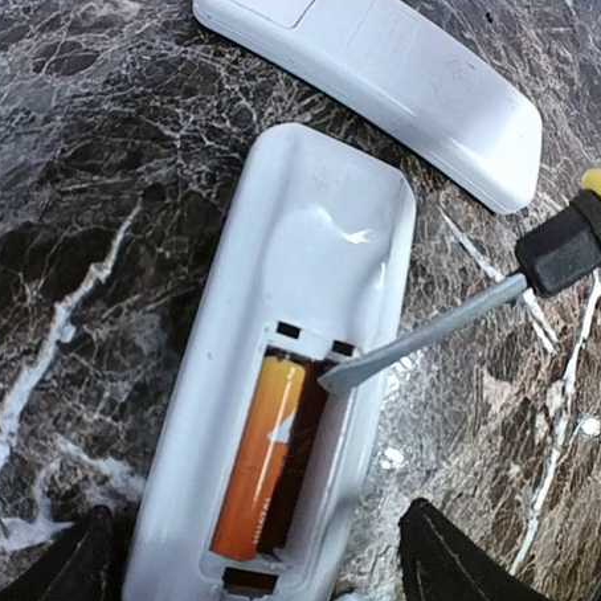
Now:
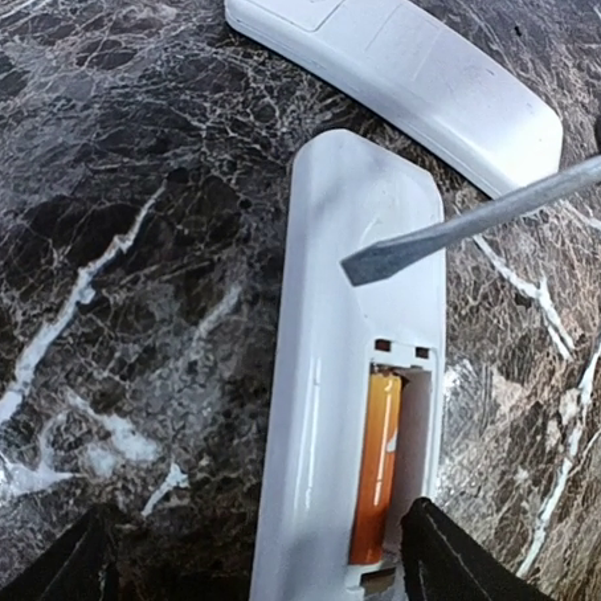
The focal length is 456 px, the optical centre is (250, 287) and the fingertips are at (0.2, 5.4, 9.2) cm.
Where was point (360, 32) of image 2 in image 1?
[339, 27]
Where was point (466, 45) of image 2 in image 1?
[444, 37]
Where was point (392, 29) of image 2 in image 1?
[372, 23]
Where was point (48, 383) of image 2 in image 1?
[35, 431]
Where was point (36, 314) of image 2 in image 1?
[14, 357]
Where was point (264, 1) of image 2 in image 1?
out of view
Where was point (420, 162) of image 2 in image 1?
[402, 162]
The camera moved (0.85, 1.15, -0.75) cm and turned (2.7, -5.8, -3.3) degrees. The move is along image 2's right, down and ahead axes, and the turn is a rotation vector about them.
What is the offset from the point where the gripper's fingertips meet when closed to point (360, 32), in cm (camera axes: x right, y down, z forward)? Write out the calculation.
Match in image 1: (339, 27)
Lens distortion: large, but it has little effect on this depth
With the camera's turn undone = (339, 27) rotated by (-2.7, 5.8, 3.3) degrees = (400, 55)
Shift in x = 400 - 360 = 40 px
Pixels from centre = 400 - 250 = 150 px
Depth = (focal length * move right - pixels from centre * move ahead) / shift = (456 * 0.85 - 150 * (-0.75)) / 40 = (387.6 - (-112.5)) / 40 = 500.1 / 40 = 12.5 cm
Right of the camera: about 3.5 cm
Down from the camera: about -8.0 cm
Offset = (right, down, depth) - fingertips = (3.5, -8.0, 12.5) - (0.2, 5.4, 9.2) = (3.3, -13.4, 3.3) cm
Would the fingertips close on that exact spot? no
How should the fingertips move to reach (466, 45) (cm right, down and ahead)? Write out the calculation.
Match in image 1: (444, 37)
Lens distortion: too large to triangulate
Depth: about 14.1 cm
Right of the camera: about 8.1 cm
Down from the camera: about -9.1 cm
Offset = (right, down, depth) - fingertips = (8.1, -9.1, 14.1) - (0.2, 5.4, 9.2) = (7.9, -14.5, 4.9) cm
Would the fingertips close on that exact spot? no
